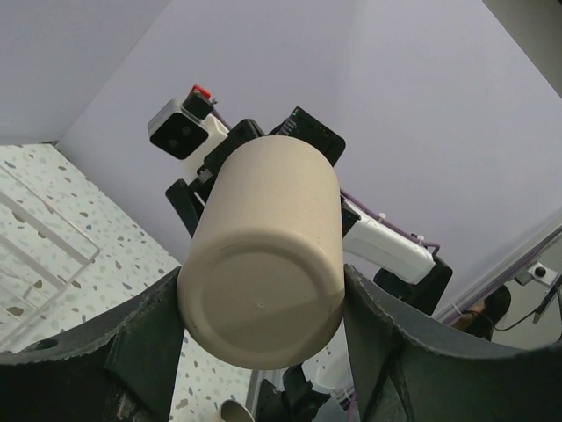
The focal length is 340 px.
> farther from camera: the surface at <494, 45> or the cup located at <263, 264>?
The surface at <494, 45>
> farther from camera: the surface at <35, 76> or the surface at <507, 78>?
The surface at <507, 78>
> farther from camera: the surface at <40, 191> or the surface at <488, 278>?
The surface at <488, 278>
